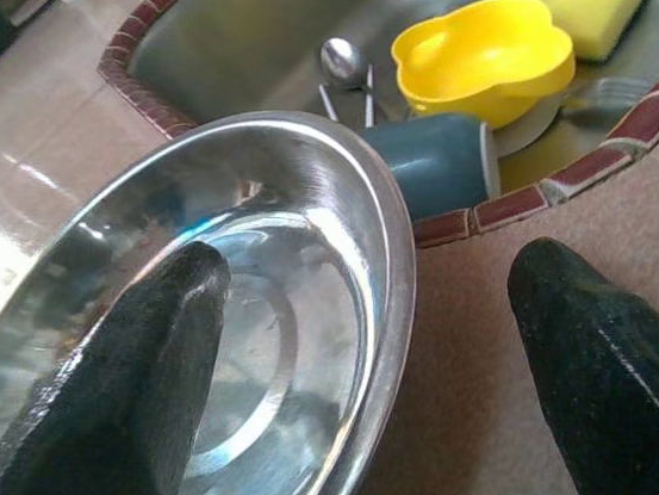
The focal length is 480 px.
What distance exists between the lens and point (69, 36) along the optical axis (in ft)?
1.519

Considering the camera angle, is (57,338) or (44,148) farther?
(44,148)

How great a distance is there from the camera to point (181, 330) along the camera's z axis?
2.92 inches

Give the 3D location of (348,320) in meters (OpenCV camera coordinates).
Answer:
(0.005, 0.019, 0.124)

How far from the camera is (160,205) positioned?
0.542 feet

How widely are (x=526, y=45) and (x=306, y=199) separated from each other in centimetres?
24.1

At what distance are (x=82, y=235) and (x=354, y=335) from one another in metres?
0.105

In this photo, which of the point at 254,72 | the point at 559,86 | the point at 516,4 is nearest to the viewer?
the point at 559,86

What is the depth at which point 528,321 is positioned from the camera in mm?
87

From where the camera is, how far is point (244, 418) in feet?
0.404

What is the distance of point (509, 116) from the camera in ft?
0.977

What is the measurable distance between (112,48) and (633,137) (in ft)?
1.234

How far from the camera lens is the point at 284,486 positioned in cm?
10.6

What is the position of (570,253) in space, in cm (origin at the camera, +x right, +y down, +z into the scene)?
(4.5, 0.1, 8.9)

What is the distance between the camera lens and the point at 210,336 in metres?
0.094

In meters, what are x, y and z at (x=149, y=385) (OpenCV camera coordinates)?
(-0.023, 0.018, 0.063)

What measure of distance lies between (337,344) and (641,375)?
2.92 inches

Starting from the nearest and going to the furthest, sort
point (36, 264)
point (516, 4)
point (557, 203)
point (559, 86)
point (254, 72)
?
point (557, 203) → point (36, 264) → point (559, 86) → point (516, 4) → point (254, 72)

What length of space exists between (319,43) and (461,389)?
441 mm

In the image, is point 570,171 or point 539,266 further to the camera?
point 570,171

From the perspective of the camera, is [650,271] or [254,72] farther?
[254,72]

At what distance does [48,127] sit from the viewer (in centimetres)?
34.3

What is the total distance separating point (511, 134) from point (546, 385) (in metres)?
0.261
